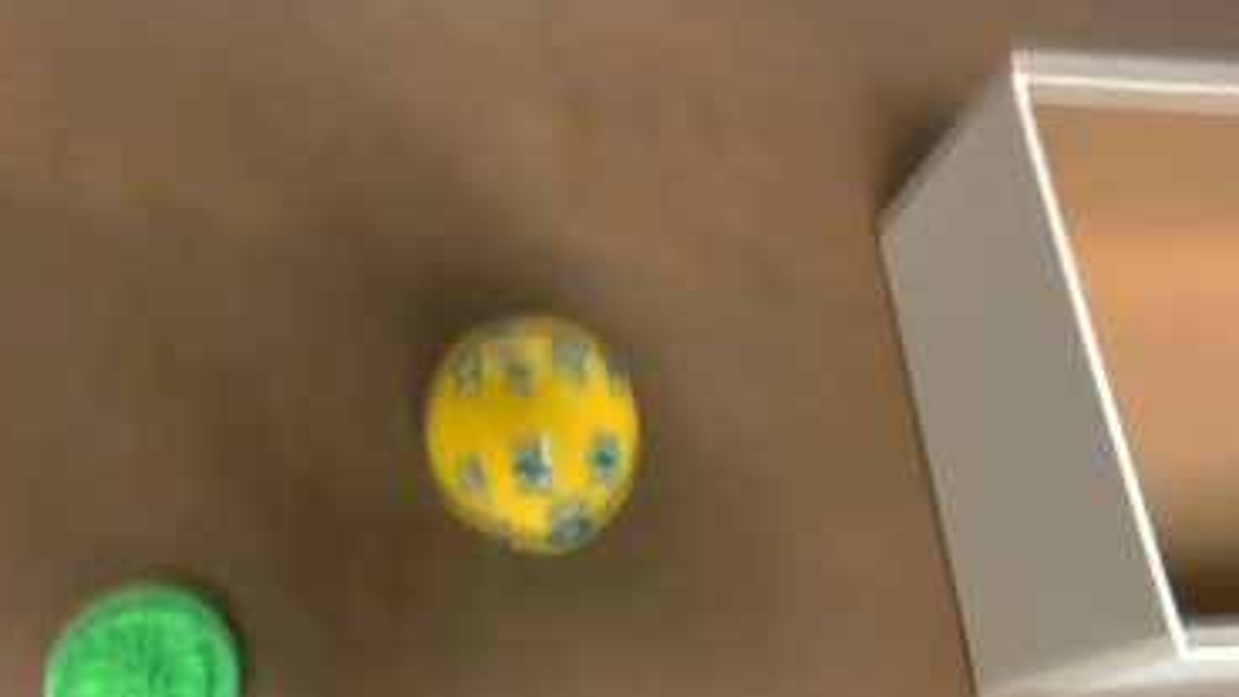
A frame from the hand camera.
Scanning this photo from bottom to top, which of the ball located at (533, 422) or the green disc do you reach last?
the ball
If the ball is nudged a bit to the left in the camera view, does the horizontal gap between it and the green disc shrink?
yes
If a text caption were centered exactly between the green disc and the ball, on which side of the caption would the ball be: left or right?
right
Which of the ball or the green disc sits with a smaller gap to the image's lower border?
the green disc
